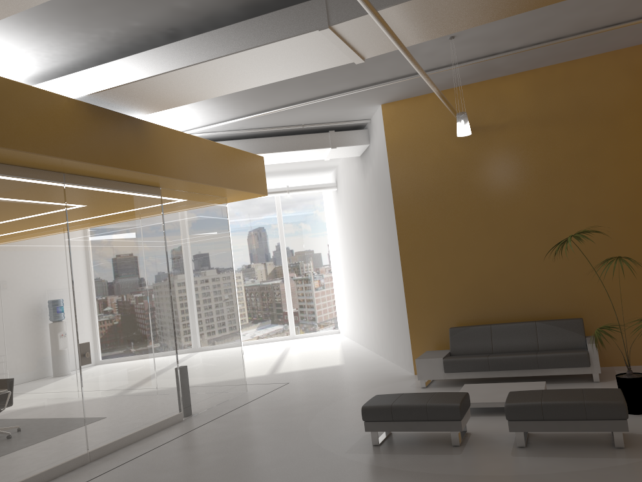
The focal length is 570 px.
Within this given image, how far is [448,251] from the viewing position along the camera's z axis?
912 centimetres

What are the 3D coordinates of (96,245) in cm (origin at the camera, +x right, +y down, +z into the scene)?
(-271, 6, 693)

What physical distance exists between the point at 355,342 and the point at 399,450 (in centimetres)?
913

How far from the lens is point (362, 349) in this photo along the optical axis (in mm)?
13155

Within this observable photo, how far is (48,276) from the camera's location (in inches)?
245

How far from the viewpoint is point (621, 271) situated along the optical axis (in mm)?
8157

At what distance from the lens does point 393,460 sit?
529 cm

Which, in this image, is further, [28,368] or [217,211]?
[217,211]

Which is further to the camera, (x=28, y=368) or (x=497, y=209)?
(x=497, y=209)

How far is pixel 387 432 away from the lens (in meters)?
6.16

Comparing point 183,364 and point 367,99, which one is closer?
point 183,364

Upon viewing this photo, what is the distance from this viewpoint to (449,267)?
29.9ft

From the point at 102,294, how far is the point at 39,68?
2.71 metres

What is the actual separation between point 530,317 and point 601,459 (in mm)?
4066

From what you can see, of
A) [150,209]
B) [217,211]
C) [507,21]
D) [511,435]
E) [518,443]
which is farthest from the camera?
[217,211]

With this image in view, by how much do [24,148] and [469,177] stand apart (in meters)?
6.25

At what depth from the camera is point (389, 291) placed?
1039cm

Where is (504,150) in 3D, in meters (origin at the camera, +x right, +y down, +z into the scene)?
(2.83, -1.39, 8.81)

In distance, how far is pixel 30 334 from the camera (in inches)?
233

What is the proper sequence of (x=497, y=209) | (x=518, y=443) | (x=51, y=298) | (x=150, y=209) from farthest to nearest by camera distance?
(x=497, y=209) → (x=150, y=209) → (x=51, y=298) → (x=518, y=443)

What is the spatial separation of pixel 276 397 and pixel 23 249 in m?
4.40

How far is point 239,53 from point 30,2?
6.12ft

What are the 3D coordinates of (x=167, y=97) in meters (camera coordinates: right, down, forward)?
(-1.79, -1.67, 6.68)
